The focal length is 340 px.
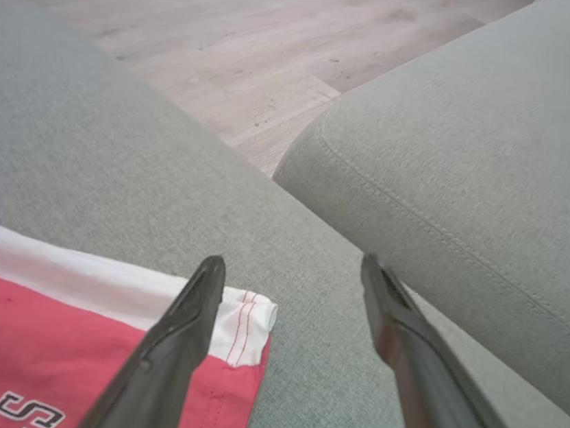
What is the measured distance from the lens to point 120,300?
0.521 feet

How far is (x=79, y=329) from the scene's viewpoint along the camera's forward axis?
0.464ft

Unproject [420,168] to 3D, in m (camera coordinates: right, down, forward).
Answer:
(0.133, -0.044, 0.333)

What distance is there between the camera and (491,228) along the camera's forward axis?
0.299 meters

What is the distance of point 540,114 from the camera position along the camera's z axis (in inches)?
15.76

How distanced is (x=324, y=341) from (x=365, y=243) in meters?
0.176

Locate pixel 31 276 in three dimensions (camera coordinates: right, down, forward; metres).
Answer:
(-0.119, 0.029, 0.155)

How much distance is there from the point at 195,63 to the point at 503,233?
1.025m

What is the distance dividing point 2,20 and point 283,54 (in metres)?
0.930

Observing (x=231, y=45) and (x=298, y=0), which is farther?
(x=298, y=0)

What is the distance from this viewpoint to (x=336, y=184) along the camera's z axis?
1.158ft

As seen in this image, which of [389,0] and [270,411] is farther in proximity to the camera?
[389,0]

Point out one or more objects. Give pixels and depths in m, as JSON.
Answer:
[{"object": "wooden floor", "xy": [259, 31], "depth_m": 1.251}]

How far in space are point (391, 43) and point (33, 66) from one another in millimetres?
1343

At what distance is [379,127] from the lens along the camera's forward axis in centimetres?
36.5

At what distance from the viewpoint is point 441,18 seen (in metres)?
1.635

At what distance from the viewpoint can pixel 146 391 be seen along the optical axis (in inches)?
2.41
